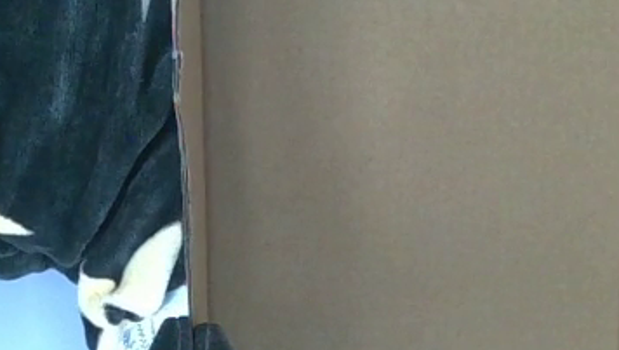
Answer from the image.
- Is distance camera to the box at (409, 129) smaller than 30 cm? True or false?
- True.
- Where along the depth axis is the surface at (456, 157), counting from the camera, in cm? Round it.
- 20 cm.
- Which has more distance from the camera: the surface at (79, 197) or the surface at (452, 94)?
- The surface at (79, 197).
- More than 30 cm between the camera and the surface at (395, 96)? True or false?
- False.
- What distance separates the surface at (519, 218) from the camera, in cm? Round it.
- 21 cm.
- Compute the norm of the vector from the surface at (94, 49) to the box at (409, 129). (in cm) Round it.
- 23 cm.
